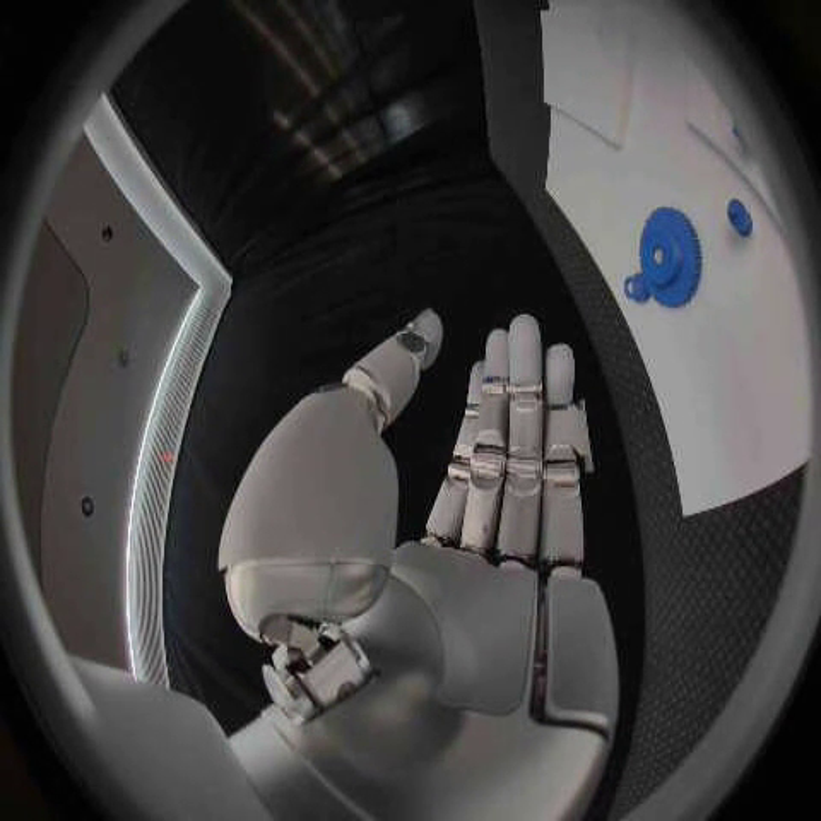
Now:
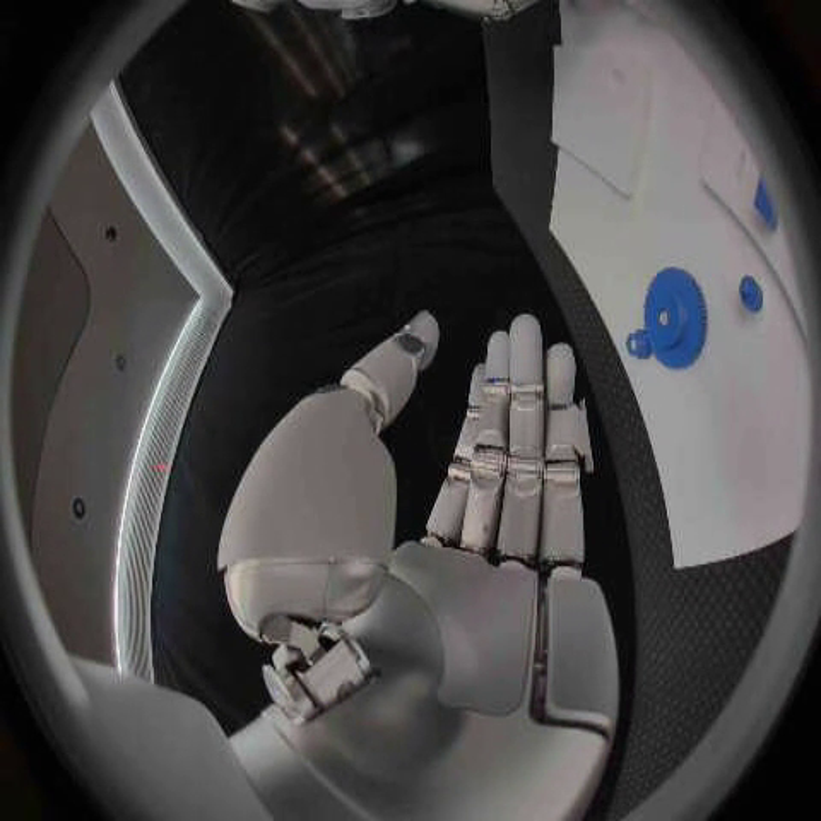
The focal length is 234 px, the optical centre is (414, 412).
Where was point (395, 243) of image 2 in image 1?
[393, 220]
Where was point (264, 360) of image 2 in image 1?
[265, 344]
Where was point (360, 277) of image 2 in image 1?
[358, 256]
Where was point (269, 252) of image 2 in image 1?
[266, 238]
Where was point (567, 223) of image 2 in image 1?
[562, 183]
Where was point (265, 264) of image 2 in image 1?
[263, 250]
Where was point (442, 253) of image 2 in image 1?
[440, 227]
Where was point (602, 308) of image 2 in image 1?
[600, 260]
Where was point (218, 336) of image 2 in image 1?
[218, 326]
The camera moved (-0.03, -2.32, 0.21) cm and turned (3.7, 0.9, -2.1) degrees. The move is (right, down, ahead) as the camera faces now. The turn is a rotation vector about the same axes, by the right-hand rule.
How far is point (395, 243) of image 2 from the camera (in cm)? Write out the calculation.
Match in image 1: (393, 220)
Lens distortion: too large to triangulate
Depth by eye ~ 94.9 cm
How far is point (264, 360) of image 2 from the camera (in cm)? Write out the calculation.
Match in image 1: (265, 344)
Lens distortion: too large to triangulate
Depth by eye ~ 92.9 cm
